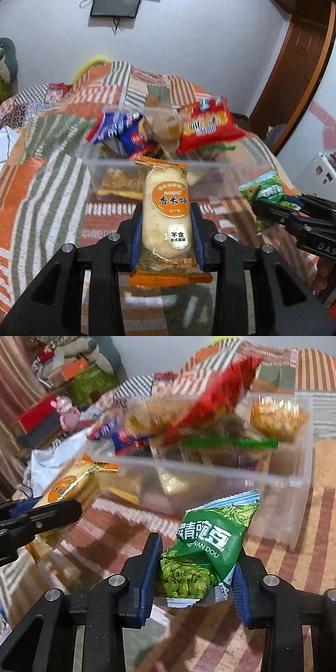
If I'm looking through this camera, how far away is the green pea snack bag at (208, 546) in cm? Answer in a sentence. -> The distance from the camera to the green pea snack bag at (208, 546) is 9.4 centimetres.
depth check: the surface at (14, 410) beyond the surface at (92, 561)? (yes/no) -> yes
Now determine: the surface at (200, 469) or the bin at (299, 497), which is farther from the camera? Answer in a sentence. -> From the camera's viewpoint, the farther of the surface at (200, 469) and the bin at (299, 497) is the surface at (200, 469).
how far is the surface at (92, 561) from the green pea snack bag at (208, 546) in real life
In cm, please. Answer in a sentence. -> The surface at (92, 561) lies at a distance from the green pea snack bag at (208, 546) of about 15.7 centimetres.
What depth would a depth sensor at the camera report for the surface at (246, 349) in cm? Answer in a sentence. -> The surface at (246, 349) sits 53.1 centimetres from the camera.
What's nearer the camera in this picture, the surface at (85, 462) or the surface at (59, 369)? Answer in a sentence. -> When the surface at (85, 462) and the surface at (59, 369) are compared by distance to the camera, the closer is the surface at (85, 462).
